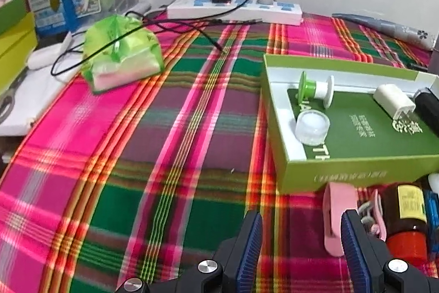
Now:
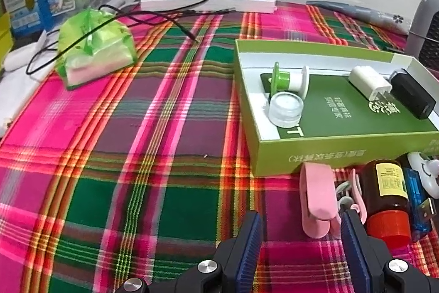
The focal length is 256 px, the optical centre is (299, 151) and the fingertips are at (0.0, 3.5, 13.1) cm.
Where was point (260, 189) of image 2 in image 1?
[285, 206]
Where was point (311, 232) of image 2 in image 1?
[332, 250]
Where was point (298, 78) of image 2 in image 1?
[323, 90]
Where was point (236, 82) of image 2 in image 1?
[263, 96]
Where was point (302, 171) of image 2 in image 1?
[327, 190]
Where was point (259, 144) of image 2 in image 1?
[287, 164]
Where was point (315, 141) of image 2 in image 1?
[340, 162]
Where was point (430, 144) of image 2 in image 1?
out of view
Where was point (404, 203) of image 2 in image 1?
[422, 226]
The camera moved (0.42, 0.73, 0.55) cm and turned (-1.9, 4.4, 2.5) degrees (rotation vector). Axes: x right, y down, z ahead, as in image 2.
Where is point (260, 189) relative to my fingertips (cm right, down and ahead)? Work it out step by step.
Same point in image 1: (285, 206)
Lens distortion: small
Corrected for the turn = (285, 206) rotated by (1.9, -4.4, -2.5) degrees = (268, 199)
Shift in y = 199 - 189 = 10 px
Pixels from centre = 199 - 151 = 48 px
Depth = (focal length · move down - pixels from centre · move ahead) / shift = (256 · 0.73 - 48 · 0.55) / 10 = (186.88 - 26.4) / 10 = 160.48 / 10 = 16.0 cm
Right of the camera = (x - centre x) · depth / focal length = (260 - 299) · 16.0 / 256 = -2.4 cm
Down from the camera = (y - centre y) · depth / focal length = (189 - 151) · 16.0 / 256 = 2.4 cm
Offset = (right, down, depth) - fingertips = (-2.4, 2.4, 16.0) - (0.0, 3.5, 13.1) = (-2.4, -1.1, 2.9) cm
Between the fingers? no
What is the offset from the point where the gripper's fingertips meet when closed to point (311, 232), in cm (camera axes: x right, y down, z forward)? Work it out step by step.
Same point in image 1: (332, 250)
Lens distortion: small
Corrected for the turn = (332, 250) rotated by (1.9, -4.4, -2.5) degrees = (316, 239)
Shift in y = 239 - 232 = 7 px, too small to triangulate
Depth ≈ 14.5 cm
Right of the camera ≈ 0.7 cm
Down from the camera ≈ 4.8 cm
Offset = (right, down, depth) - fingertips = (0.7, 4.8, 14.5) - (0.0, 3.5, 13.1) = (0.7, 1.3, 1.4) cm
Between the fingers? maybe
